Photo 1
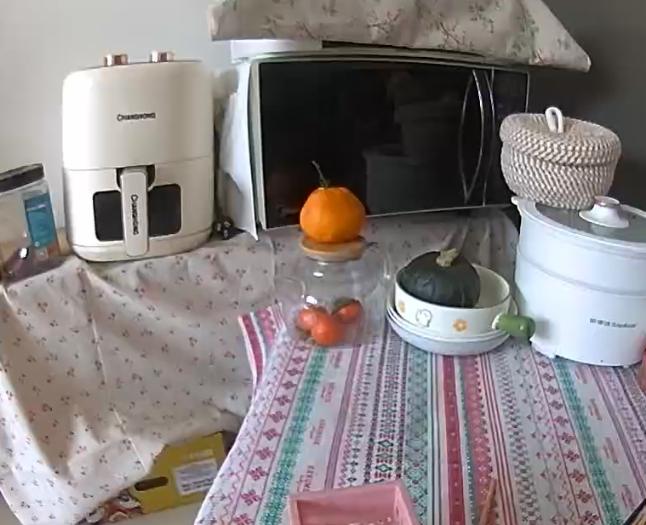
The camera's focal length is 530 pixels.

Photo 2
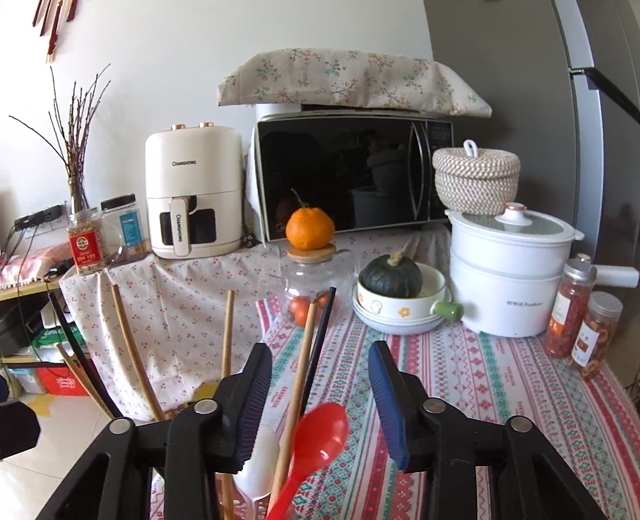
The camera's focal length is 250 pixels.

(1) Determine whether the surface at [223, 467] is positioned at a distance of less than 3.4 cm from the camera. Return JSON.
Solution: {"estimate": false}
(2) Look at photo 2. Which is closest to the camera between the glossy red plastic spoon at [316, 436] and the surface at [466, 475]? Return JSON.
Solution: {"estimate": "surface at [466, 475]"}
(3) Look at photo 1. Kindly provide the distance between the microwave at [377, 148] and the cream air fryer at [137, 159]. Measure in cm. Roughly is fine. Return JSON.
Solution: {"estimate_cm": 35}
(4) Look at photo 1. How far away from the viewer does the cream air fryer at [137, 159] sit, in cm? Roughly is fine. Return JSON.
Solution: {"estimate_cm": 70}
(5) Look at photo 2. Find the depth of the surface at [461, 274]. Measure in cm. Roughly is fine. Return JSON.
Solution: {"estimate_cm": 45}
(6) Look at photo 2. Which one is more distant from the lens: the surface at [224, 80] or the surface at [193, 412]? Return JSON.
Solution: {"estimate": "surface at [224, 80]"}
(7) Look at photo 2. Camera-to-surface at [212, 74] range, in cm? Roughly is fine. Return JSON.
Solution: {"estimate_cm": 71}
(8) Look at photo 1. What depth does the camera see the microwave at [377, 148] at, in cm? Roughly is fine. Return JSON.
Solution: {"estimate_cm": 78}
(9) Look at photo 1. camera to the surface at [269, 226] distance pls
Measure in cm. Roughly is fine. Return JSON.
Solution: {"estimate_cm": 75}
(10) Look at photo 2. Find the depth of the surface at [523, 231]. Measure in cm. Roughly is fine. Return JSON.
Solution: {"estimate_cm": 38}
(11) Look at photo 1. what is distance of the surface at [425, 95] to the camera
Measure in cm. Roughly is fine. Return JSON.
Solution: {"estimate_cm": 77}
